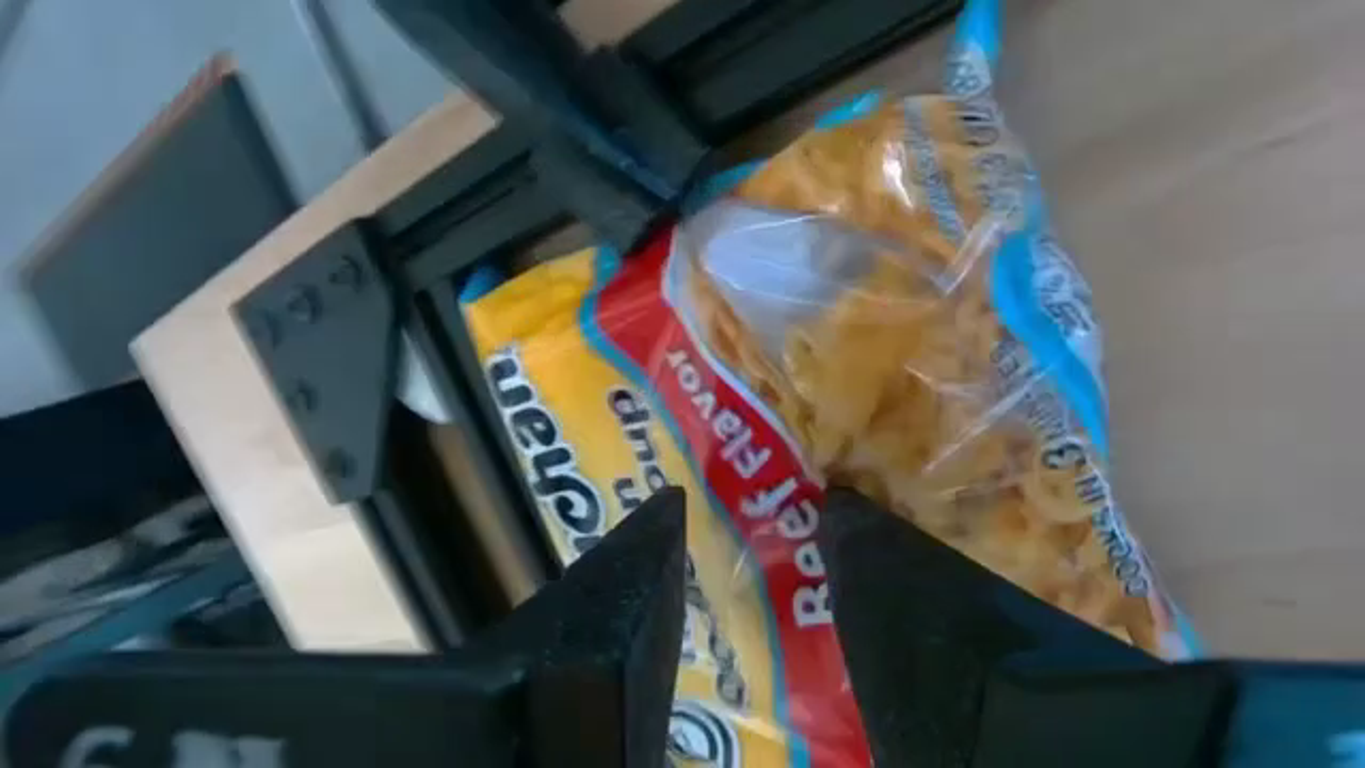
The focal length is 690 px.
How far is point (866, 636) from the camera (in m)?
0.085
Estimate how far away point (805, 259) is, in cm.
10.7
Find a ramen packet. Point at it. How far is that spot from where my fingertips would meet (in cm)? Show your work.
Where the fingertips would meet: at (753, 511), depth: about 11.0 cm
Ramen packet: at (837, 338), depth: about 10.6 cm
Forward = object depth - fingertip depth = 10.6 - 11.0 = -0.4 cm
Right of the fingertips: about 1.3 cm
Down from the fingertips: about -2.7 cm
Distance = sqrt(forward^2 + right^2 + down^2) = sqrt((-0.4)^2 + 1.3^2 + (-2.7)^2) = 3.0 cm
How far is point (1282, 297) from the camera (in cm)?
10.1
